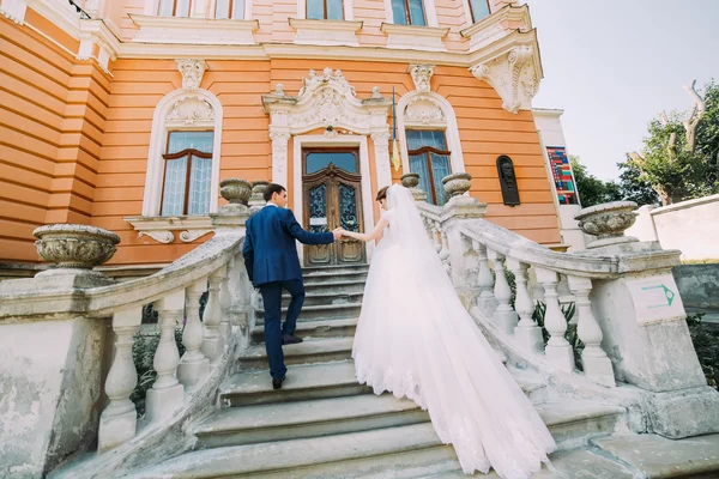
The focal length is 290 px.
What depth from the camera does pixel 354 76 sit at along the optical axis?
6.95 metres

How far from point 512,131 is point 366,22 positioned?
4583mm

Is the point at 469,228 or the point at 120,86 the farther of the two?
the point at 120,86

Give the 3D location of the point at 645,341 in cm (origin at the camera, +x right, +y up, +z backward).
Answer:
(196, -70, -202)

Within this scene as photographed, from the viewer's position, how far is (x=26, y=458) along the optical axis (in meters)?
1.46

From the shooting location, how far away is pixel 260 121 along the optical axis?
652 cm

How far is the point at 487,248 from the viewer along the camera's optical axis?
9.39 ft

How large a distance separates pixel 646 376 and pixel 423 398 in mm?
1521

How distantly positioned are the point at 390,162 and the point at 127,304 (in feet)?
18.1

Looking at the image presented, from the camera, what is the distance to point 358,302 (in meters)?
3.81

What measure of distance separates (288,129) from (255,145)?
797mm

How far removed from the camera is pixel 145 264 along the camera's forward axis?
18.7ft

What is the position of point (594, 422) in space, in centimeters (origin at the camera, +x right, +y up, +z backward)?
(156, -121, -195)

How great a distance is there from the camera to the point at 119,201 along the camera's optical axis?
5922mm

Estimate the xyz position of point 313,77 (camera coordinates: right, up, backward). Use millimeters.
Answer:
(-1027, 3613, -6547)

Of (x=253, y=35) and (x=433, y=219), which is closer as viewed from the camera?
(x=433, y=219)

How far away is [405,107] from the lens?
7.08 m

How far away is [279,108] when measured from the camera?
6285mm

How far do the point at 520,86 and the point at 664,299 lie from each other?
274 inches

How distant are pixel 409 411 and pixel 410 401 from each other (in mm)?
76

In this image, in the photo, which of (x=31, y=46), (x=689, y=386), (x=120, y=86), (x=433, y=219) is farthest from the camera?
(x=120, y=86)

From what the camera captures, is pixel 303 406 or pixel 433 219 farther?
pixel 433 219

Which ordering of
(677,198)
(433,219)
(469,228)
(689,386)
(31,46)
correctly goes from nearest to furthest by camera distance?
1. (689,386)
2. (469,228)
3. (433,219)
4. (31,46)
5. (677,198)
